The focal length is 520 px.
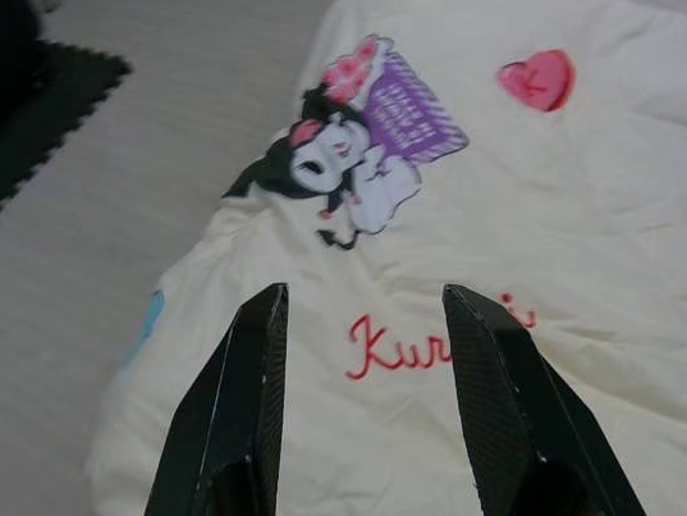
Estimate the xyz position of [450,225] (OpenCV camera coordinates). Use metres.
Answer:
(0.086, -0.025, 0.428)

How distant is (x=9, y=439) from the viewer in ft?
2.777

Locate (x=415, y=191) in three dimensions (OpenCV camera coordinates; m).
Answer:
(0.059, -0.055, 0.445)

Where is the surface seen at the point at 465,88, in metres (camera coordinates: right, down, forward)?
(0.113, -0.158, 0.496)

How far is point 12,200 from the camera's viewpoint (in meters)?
1.090

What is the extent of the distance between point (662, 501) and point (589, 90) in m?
0.338

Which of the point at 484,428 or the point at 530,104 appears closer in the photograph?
the point at 484,428

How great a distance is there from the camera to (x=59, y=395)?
0.866 metres

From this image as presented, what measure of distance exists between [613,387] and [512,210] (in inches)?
5.83

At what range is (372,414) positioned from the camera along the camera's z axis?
35.6cm

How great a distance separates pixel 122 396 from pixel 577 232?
0.365m

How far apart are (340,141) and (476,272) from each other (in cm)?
17.0

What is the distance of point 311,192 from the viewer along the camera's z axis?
0.453m

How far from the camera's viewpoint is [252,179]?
49.0 centimetres

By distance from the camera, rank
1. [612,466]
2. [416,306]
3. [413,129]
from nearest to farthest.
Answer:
[612,466] < [416,306] < [413,129]

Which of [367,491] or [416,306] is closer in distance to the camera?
[367,491]

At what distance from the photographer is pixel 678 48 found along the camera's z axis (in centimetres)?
49.7

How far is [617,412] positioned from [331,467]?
0.190 meters

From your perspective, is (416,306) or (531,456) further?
(416,306)

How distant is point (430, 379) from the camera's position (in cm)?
36.8

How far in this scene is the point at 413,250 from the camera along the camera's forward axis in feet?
1.375

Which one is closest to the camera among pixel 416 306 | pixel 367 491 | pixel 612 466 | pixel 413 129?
pixel 612 466

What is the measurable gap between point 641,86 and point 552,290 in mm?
228
